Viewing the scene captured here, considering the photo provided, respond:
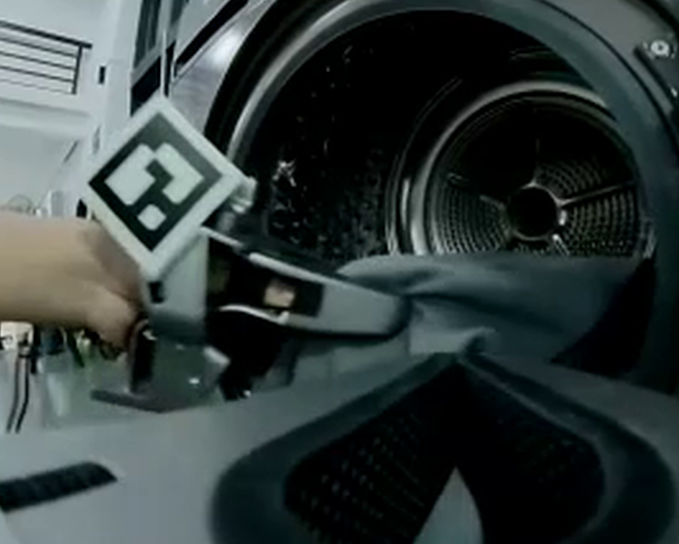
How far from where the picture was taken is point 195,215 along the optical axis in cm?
18.8

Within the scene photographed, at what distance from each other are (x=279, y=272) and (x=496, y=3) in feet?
0.68

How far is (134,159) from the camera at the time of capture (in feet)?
0.61

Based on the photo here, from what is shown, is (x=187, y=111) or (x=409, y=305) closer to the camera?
(x=409, y=305)

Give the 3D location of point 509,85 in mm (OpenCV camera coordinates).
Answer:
(294, -328, 579)

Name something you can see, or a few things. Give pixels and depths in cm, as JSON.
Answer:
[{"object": "drum", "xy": [516, 190], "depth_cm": 62.7}]

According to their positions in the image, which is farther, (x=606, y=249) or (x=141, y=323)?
(x=606, y=249)

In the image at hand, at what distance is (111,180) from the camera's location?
0.606 ft

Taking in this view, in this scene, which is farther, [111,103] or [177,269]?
[111,103]

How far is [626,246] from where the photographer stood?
516 mm

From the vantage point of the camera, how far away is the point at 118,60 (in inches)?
145.51

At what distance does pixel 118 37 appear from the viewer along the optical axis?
366.4 cm

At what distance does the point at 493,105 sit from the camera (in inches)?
24.14

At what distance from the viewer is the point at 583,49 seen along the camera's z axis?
156 mm

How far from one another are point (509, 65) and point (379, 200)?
356 millimetres

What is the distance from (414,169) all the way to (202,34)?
46.5 centimetres

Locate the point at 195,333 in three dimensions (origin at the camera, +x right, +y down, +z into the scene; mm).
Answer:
(-73, 32, 206)

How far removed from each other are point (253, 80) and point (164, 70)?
3701mm
